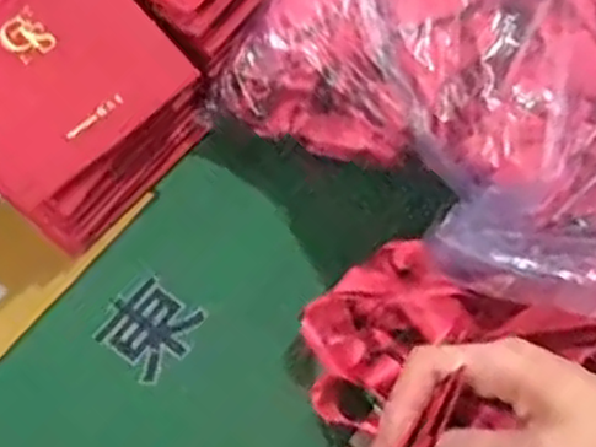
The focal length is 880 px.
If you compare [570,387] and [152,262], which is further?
[152,262]

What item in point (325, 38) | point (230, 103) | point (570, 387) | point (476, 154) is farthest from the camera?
point (230, 103)

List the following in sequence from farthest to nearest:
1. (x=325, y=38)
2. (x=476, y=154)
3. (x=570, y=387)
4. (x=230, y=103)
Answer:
(x=230, y=103)
(x=325, y=38)
(x=476, y=154)
(x=570, y=387)

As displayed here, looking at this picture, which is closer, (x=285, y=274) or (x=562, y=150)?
(x=562, y=150)

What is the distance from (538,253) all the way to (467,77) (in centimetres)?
9.9

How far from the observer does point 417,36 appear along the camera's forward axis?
0.476 m

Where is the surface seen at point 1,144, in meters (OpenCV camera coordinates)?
(-0.183, -0.049, 0.533)

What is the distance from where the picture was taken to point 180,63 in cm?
56.2

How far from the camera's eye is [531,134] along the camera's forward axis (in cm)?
44.4

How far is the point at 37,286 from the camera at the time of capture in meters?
0.572

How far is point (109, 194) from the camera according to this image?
1.842 feet

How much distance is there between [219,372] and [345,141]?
187 mm

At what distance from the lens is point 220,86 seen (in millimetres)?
579

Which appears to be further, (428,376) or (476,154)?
(476,154)

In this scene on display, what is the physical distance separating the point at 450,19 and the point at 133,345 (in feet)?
0.901

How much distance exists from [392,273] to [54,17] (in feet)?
0.865

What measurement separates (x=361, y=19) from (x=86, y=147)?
0.621 ft

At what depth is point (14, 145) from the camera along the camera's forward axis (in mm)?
535

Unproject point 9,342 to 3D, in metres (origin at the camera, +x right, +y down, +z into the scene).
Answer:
(-0.183, 0.075, 0.554)

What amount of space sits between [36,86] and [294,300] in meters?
0.229

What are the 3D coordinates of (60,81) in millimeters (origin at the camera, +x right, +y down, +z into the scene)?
(-149, -89, 541)

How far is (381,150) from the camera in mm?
556

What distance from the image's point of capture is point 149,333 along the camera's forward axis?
0.553 m
